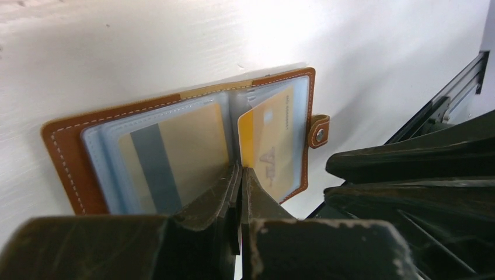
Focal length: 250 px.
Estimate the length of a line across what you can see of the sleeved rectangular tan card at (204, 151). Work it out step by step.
Real size ≈ 15.7 cm
Endpoints: (60, 179), (309, 132)
Size in pixels = √((309 - 60)² + (179 - 132)²) = 253 px
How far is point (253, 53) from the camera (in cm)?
15.2
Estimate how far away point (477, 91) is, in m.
0.56
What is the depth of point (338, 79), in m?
0.21
